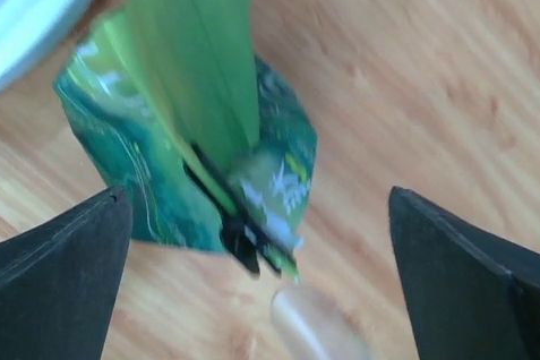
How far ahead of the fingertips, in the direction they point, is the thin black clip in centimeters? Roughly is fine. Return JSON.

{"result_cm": 5}

